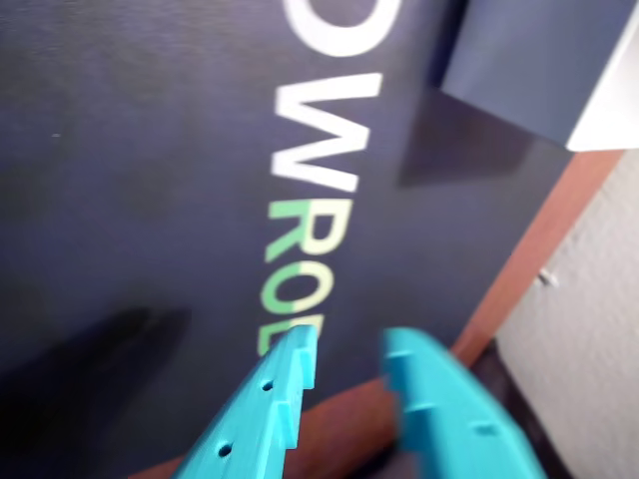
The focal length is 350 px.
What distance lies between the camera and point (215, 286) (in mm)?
142

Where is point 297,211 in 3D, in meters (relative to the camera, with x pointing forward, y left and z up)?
(0.141, -0.002, 0.021)

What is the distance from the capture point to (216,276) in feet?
0.457

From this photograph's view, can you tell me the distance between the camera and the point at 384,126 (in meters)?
0.138

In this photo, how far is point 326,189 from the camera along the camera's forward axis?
142 mm

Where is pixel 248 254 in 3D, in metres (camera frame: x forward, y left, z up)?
(0.141, 0.018, 0.003)

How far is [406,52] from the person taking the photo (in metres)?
0.123

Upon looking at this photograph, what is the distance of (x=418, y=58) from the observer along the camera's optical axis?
127mm

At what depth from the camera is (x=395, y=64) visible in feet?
0.406

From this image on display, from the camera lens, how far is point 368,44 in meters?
0.113
